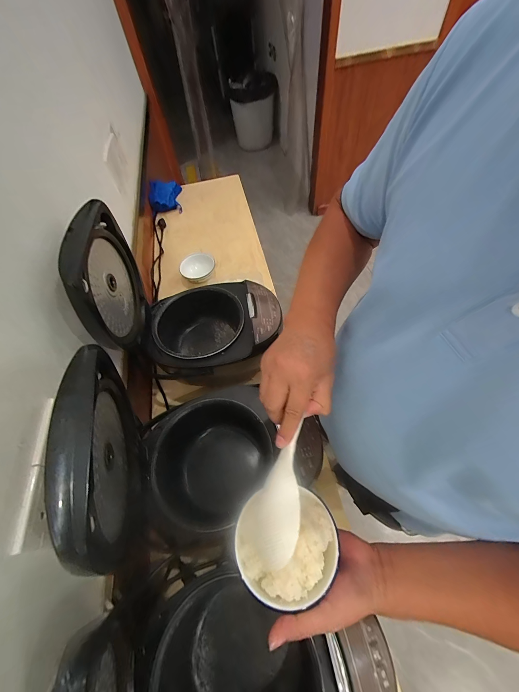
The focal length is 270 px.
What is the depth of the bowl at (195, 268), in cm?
90.7
